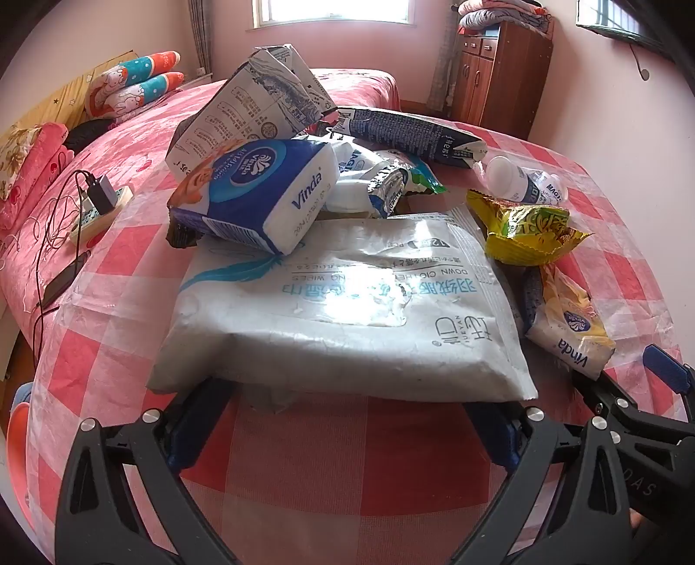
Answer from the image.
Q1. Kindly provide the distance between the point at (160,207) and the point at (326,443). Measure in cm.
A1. Just about 23.6 cm.

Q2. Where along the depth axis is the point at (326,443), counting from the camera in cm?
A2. Depth: 9.5 cm.

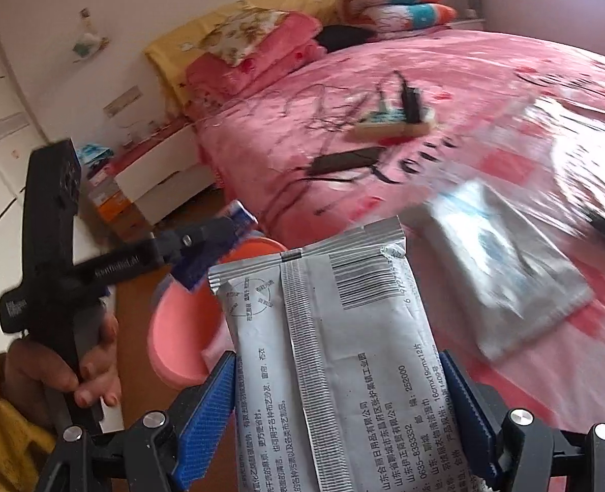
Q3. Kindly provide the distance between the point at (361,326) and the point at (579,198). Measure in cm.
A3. Just about 24.7 cm.

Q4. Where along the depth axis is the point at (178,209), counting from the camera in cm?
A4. Depth: 182.9 cm.

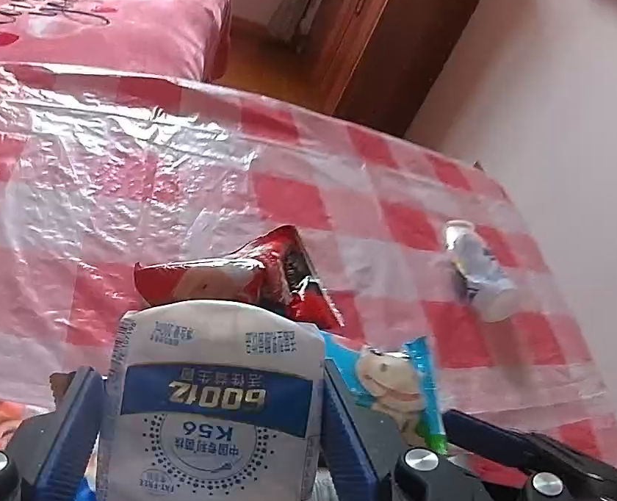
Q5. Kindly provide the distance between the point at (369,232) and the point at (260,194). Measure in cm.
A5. Just about 9.1 cm.

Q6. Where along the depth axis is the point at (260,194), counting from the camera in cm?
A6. Depth: 32.8 cm.

